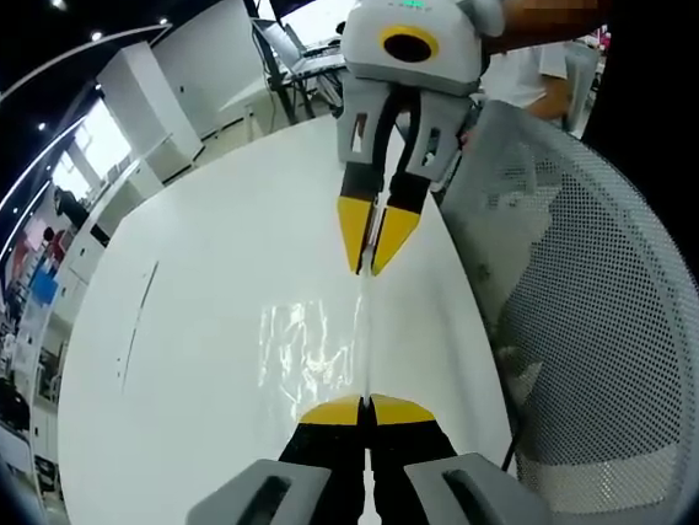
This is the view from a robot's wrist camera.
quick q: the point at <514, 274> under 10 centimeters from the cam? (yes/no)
no

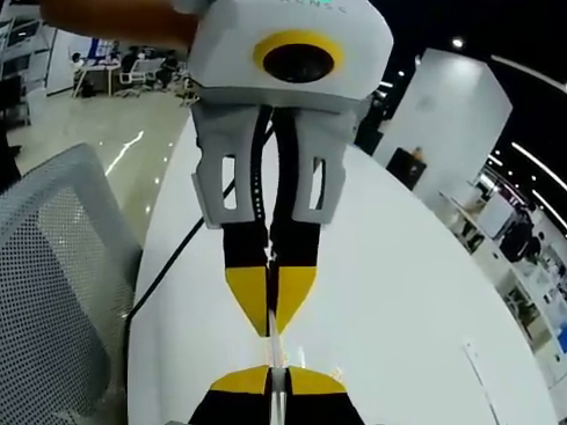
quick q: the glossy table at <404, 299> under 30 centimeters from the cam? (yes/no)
no

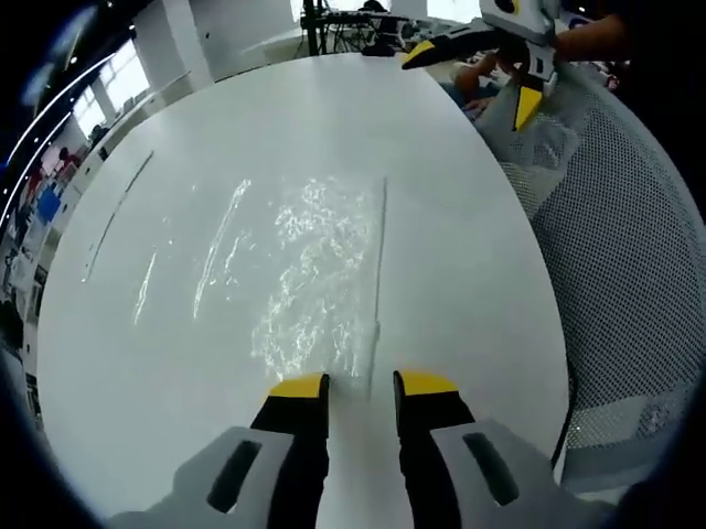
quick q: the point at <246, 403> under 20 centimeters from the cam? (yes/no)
yes

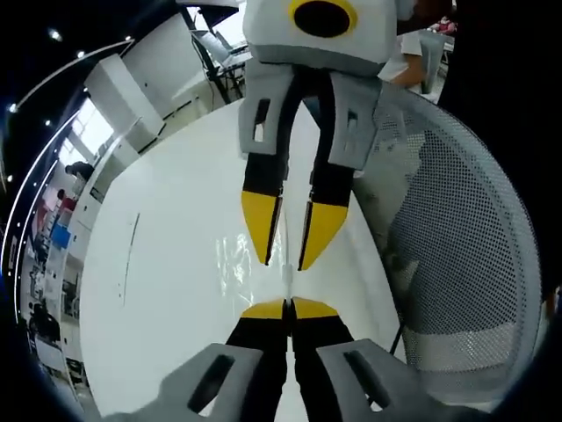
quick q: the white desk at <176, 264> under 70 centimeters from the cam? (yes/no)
yes

